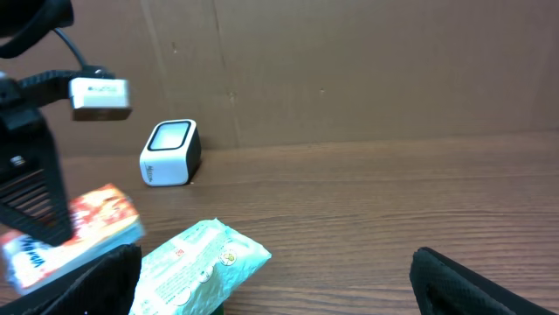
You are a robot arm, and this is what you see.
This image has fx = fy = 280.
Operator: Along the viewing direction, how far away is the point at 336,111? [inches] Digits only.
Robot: 23.6
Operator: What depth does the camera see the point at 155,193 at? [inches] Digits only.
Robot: 20.1
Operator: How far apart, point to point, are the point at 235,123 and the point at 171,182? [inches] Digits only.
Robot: 7.7
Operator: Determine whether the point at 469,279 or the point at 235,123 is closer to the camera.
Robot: point at 469,279
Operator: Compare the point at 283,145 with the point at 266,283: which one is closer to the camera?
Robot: point at 266,283
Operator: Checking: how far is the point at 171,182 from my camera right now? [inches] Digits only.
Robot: 20.4
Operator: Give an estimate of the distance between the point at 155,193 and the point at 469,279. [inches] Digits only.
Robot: 20.3
